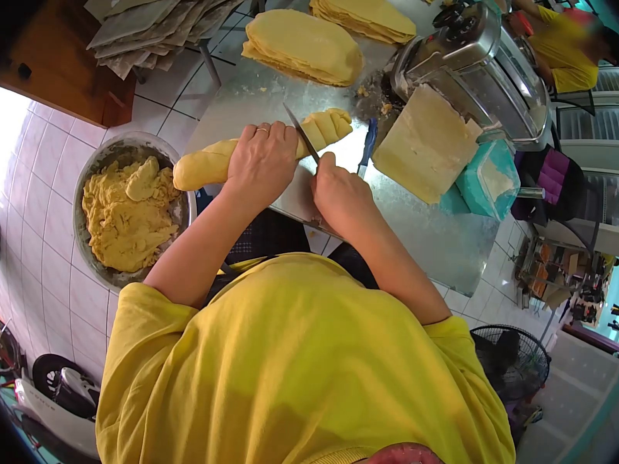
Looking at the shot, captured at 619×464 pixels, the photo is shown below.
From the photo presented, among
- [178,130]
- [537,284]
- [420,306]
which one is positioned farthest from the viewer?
[537,284]

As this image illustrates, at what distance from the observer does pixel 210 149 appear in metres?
0.28

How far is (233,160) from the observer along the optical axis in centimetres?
27.7

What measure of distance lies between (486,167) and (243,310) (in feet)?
1.86

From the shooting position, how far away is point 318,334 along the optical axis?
0.582 feet

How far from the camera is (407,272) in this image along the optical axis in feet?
0.93

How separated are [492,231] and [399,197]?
1.054 feet

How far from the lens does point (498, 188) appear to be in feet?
1.39

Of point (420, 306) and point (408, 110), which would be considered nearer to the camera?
point (420, 306)

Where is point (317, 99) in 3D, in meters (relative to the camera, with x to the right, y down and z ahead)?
(0.010, -0.215, 0.343)

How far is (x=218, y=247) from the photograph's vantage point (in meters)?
0.27

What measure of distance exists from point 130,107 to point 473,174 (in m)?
1.26

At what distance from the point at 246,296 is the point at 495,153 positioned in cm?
56.6

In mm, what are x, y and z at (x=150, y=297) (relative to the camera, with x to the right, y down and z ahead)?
(-177, 71, 213)

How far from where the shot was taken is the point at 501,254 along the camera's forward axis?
4.600ft

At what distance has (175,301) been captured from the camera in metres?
0.24

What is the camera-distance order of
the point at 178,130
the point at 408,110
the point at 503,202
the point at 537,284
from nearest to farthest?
1. the point at 408,110
2. the point at 503,202
3. the point at 178,130
4. the point at 537,284

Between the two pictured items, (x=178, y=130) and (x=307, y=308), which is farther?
(x=178, y=130)

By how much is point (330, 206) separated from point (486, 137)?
35.7cm

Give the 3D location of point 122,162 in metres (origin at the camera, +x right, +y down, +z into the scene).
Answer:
(-0.528, -0.194, 0.490)

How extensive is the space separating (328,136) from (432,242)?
291 millimetres

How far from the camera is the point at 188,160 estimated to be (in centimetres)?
27.4
